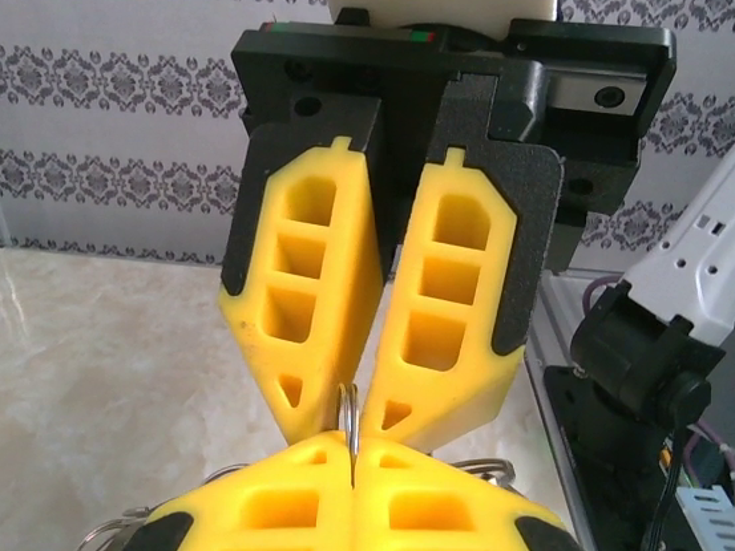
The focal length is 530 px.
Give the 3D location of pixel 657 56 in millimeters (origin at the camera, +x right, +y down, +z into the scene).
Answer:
(60, -45, 108)

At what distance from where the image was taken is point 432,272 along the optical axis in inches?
4.02

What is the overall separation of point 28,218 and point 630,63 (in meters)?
0.822

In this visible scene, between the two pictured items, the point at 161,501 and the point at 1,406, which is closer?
the point at 161,501

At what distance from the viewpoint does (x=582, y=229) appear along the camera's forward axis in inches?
5.48

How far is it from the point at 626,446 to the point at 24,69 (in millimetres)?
761

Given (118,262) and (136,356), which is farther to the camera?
(118,262)

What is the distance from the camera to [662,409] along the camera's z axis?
35.5 centimetres

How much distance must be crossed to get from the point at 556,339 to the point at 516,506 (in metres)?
0.545

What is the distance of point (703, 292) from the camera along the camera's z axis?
0.340 meters

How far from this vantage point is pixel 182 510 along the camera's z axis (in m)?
0.065

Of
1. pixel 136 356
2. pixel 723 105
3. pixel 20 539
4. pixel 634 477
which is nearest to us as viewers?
pixel 20 539

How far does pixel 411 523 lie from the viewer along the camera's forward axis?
0.244 ft

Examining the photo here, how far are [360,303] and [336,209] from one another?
2.4 cm

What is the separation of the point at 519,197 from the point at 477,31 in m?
0.047

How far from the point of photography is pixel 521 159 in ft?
0.329

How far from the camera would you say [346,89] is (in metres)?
0.120

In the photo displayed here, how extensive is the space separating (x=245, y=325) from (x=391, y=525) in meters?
0.050

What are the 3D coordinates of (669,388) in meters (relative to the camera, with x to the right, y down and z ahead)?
(0.200, 0.075, 0.352)

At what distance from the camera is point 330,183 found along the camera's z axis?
0.109 meters

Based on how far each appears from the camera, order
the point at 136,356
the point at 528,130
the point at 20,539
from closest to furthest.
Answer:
the point at 528,130 → the point at 20,539 → the point at 136,356

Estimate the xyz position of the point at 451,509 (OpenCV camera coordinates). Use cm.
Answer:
(1.2, 3.2, 7.3)

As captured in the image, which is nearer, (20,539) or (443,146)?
(443,146)
